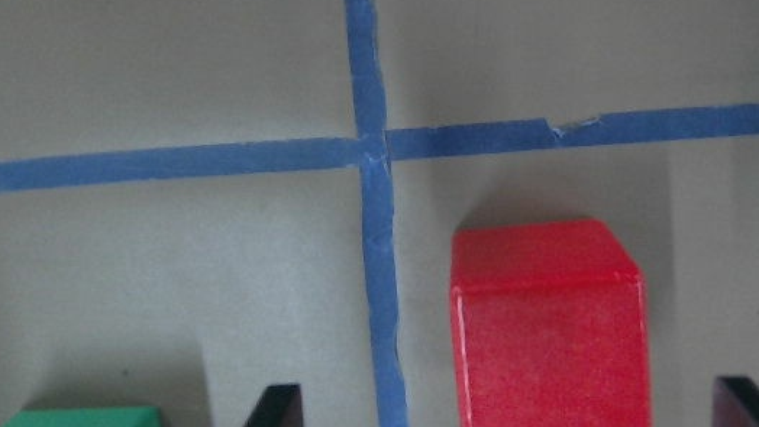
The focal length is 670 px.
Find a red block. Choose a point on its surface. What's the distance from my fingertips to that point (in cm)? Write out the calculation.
Where the fingertips would meet: pixel (502, 394), depth ≈ 16.0 cm
Red block: pixel (548, 310), depth ≈ 16.8 cm
Forward = object depth − fingertip depth = 16.8 − 16.0 = 0.8 cm
Right of the fingertips ≈ 1.2 cm
Down from the fingertips ≈ -1.8 cm
Distance = √(forward² + right² + down²) = √(0.8² + 1.2² + (-1.8)²) = 2.3 cm
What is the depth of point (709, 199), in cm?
21.1
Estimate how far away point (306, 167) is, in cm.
21.1
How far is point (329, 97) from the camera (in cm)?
20.7
